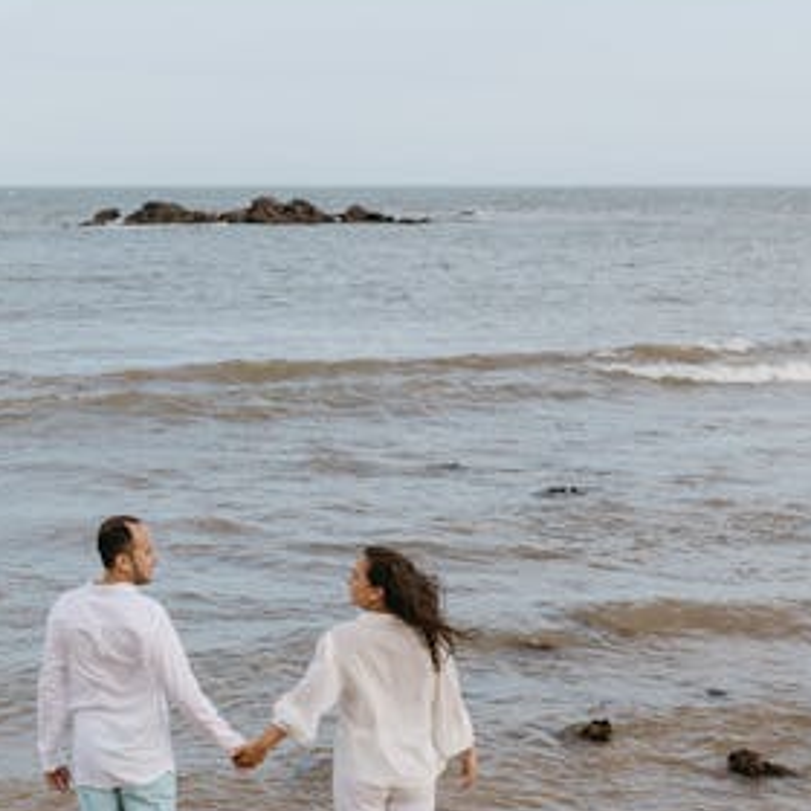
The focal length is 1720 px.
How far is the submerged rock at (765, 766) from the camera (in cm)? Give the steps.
Endpoints: (729, 752), (789, 778)
Real size ≈ 32.7 cm
Size in pixels = sqrt((789 - 729)^2 + (778 - 752)^2) = 65 px
Depth = focal length * real size / size in pixels = 1720 * 32.7 / 65 = 865.3 cm
